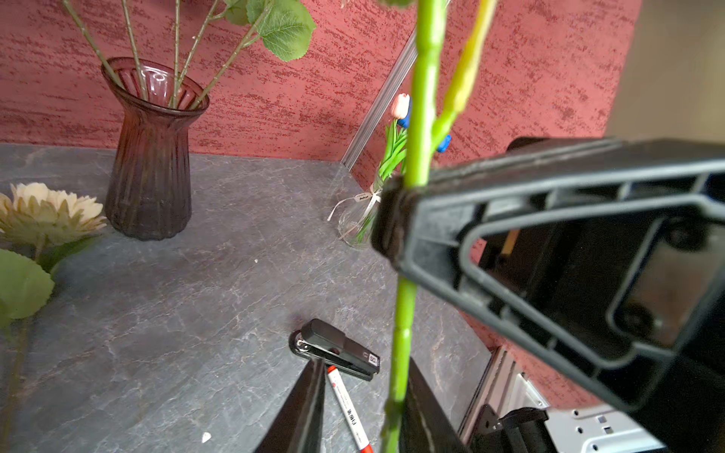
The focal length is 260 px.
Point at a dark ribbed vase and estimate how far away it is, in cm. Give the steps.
Location: (149, 186)
Opposite edges: (155, 63), (158, 239)
Apparent size = √((158 − 155)² + (239 − 63)²) = 176 px
True size ≈ 22.2 cm
Depth = focal length × true size ÷ apparent size = 260 × 22.2 ÷ 176 = 32.8 cm
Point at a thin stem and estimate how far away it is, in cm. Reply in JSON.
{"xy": [139, 74], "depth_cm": 29.6}
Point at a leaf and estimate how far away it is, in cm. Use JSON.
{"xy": [71, 247], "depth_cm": 30.7}
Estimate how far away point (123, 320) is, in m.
0.311
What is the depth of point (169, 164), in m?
0.329
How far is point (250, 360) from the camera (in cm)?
35.6
